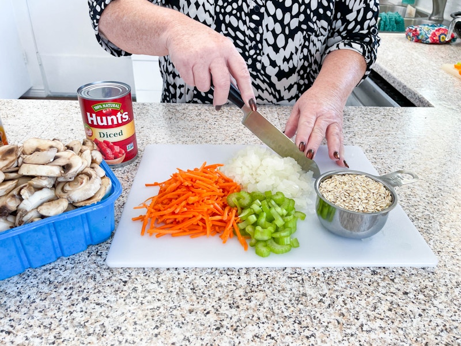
(1) Depth to the canned tomato, please. Measure in centimetres. Digits only.
Solution: 75.5
(2) How far does the canned tomato extend at its longest? Measure in centimetres. Digits only.
Solution: 11.5
(3) How wide is the canned tomato from the gripper's point of view? Measure in centimetres. Digits only.
Solution: 6.7
(4) Quick question, how long is the can lid? Measure in centimetres. Digits only.
Solution: 7.3
(5) Does a 20 centimeters opening suffice to grasp the chopped celery located at (267, 221) across its width?
Solution: yes
(6) Do you think the chef's knife or the chopped celery located at (267, 221) is closer to the camera?
Solution: chopped celery
